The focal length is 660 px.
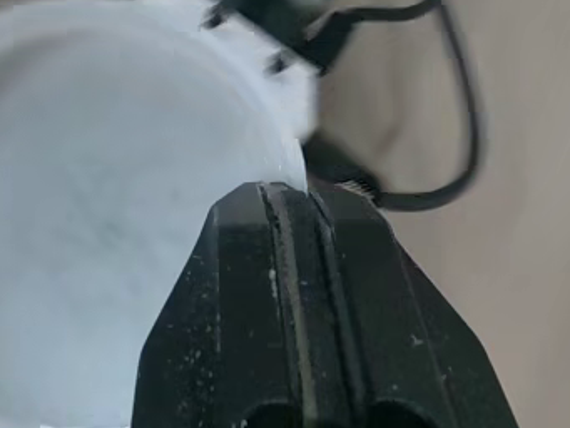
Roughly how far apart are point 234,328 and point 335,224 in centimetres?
1.9

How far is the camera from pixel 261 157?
106mm

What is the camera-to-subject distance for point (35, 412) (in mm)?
99

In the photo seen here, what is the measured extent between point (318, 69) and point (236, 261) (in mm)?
162

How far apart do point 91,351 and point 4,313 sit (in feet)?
0.050

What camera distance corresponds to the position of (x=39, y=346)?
0.104 m

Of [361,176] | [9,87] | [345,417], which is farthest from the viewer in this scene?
[361,176]

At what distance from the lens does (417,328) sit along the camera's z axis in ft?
0.216

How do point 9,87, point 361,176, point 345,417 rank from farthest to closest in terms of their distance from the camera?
1. point 361,176
2. point 9,87
3. point 345,417

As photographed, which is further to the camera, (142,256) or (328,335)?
(142,256)

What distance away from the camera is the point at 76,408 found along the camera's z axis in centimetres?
10.2

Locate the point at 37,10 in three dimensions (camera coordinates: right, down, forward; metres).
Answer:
(-0.039, -0.032, 0.097)

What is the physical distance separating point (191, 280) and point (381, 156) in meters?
0.220

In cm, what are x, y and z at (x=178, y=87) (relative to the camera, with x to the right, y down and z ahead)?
(-1.8, -2.1, 10.5)

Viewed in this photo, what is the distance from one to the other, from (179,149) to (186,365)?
52 millimetres

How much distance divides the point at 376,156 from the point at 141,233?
18.5cm

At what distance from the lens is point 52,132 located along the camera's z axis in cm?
10.5

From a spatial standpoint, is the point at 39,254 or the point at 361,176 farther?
the point at 361,176

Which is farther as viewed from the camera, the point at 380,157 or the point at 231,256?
the point at 380,157

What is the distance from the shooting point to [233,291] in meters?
0.067

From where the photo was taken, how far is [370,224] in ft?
0.252

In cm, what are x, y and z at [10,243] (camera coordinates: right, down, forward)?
(-4.5, 0.5, 10.5)

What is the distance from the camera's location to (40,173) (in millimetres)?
106
